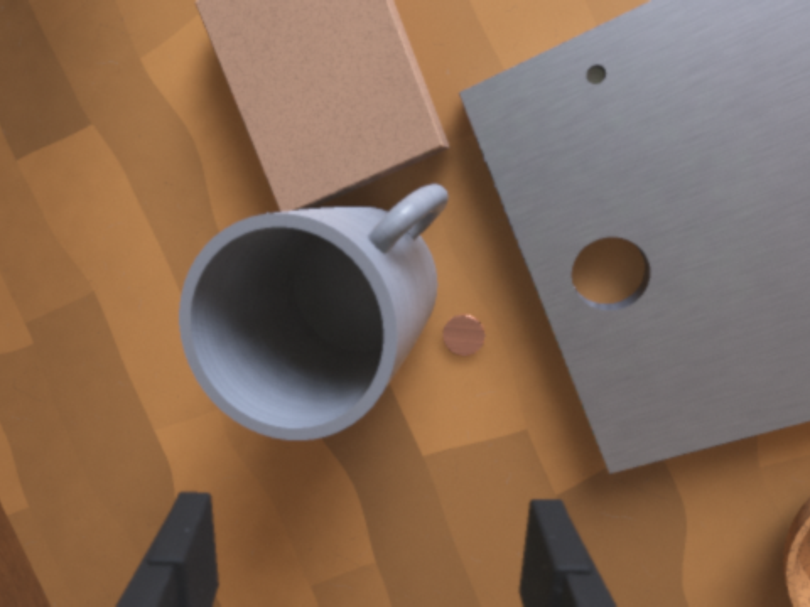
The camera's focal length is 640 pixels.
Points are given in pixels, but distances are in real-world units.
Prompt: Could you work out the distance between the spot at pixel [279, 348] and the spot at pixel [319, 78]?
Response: 127 millimeters

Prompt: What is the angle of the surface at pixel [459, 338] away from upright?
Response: 90°

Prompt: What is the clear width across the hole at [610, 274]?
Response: 34 millimeters

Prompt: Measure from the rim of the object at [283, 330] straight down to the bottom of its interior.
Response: 103 millimeters

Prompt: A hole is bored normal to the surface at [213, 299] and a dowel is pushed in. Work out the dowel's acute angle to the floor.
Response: 0°

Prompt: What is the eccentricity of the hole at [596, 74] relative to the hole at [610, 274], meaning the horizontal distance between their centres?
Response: 87 millimeters

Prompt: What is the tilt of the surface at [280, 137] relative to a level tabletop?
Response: 0°

